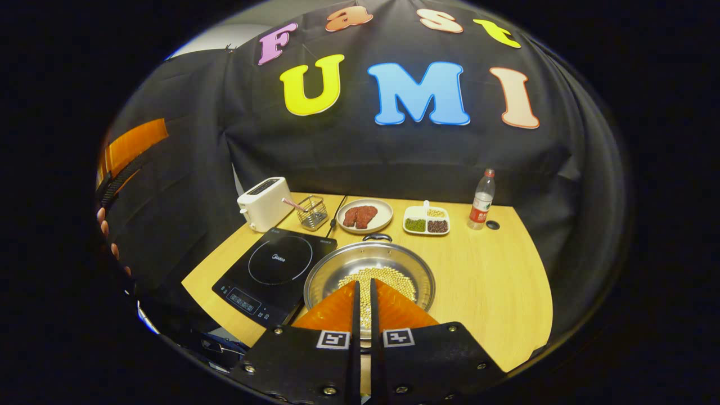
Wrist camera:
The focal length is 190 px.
Query: From pixel 278,157, how far is pixel 480,93?
1) 65.4 cm
2) 92.0 cm
3) 46.5 cm
4) 33.1 cm
Result: 2)
Query: Can you tell me which is farther away, pixel 480,93 or pixel 278,157?
1) pixel 278,157
2) pixel 480,93
Result: 1)
Query: Which one is closer to the lens, pixel 254,167 or pixel 462,243, in this image?
1) pixel 462,243
2) pixel 254,167
Result: 1)
Query: From where the camera is, is pixel 465,85 the more distant one compared to pixel 331,131?
1) Yes
2) No
Result: 2)
Query: From where this photo was taken, how far away is pixel 512,223?
1) 51.1 cm
2) 161.1 cm
3) 90.7 cm
4) 286.1 cm
Result: 1)
